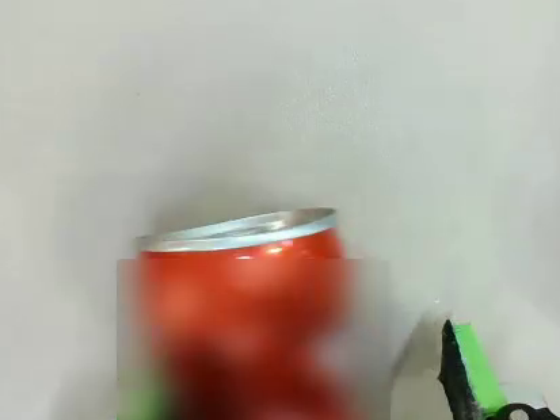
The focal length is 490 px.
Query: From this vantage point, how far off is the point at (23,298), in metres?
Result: 0.148
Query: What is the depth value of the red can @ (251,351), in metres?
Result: 0.099
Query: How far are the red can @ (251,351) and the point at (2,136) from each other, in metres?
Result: 0.110
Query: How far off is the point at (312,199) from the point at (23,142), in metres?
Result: 0.094
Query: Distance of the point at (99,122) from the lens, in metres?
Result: 0.144
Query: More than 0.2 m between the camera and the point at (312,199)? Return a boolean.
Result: False
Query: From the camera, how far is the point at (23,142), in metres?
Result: 0.143
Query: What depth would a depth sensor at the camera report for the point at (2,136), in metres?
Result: 0.143
